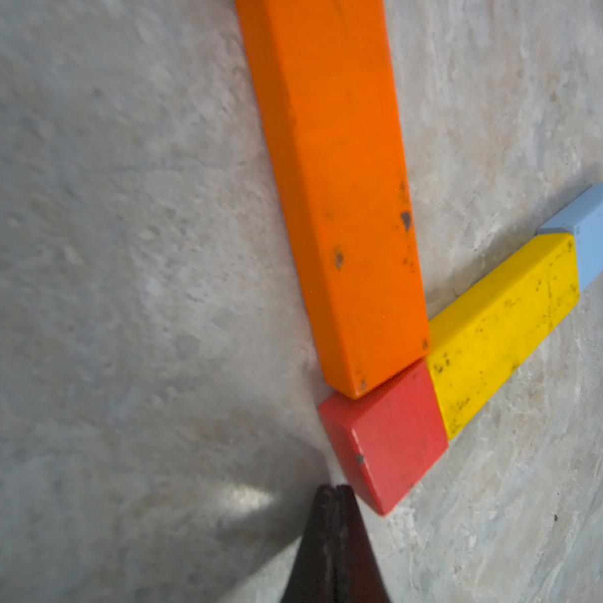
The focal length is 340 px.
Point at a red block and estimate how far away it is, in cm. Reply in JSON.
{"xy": [384, 430], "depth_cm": 8.7}
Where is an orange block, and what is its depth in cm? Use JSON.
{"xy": [317, 44], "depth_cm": 6.6}
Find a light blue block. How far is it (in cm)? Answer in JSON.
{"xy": [595, 218], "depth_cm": 14.3}
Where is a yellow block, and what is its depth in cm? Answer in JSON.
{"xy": [495, 325], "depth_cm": 11.0}
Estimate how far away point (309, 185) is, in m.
0.068
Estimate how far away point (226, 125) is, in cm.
7.2
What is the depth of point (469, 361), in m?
0.104
